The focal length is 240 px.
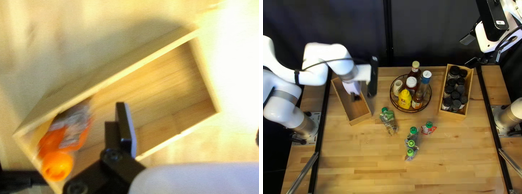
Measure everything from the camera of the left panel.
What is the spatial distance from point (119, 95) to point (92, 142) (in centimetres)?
10.3

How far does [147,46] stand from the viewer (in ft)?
1.126

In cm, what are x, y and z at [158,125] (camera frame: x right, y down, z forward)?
(4.3, 4.5, 38.8)

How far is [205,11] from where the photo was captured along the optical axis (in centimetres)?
34.6

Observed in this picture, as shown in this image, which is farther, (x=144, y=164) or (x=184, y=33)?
(x=144, y=164)

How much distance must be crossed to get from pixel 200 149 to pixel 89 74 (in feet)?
0.780

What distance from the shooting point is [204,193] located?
0.075 meters

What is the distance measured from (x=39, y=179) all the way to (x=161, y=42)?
0.340 metres

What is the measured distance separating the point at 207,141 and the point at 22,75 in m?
0.335

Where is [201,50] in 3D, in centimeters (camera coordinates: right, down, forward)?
(10.4, -6.9, 36.8)

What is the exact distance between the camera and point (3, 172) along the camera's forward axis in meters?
0.457

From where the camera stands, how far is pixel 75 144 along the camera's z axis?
267mm

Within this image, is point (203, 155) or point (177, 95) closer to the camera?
point (177, 95)

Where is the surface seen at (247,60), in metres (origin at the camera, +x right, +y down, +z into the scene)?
(0.171, -0.054, 0.376)

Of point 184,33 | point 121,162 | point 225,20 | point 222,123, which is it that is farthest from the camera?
point 222,123

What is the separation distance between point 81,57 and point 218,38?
20.3 cm

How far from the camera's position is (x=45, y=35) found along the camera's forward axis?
35.4cm

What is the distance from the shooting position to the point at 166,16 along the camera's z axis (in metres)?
0.348

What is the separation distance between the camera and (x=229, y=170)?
8.4cm

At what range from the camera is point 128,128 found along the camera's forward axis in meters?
0.119

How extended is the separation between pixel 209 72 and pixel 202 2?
10.4cm

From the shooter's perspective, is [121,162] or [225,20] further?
[225,20]

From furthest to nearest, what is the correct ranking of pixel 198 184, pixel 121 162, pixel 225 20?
pixel 225 20 > pixel 121 162 > pixel 198 184
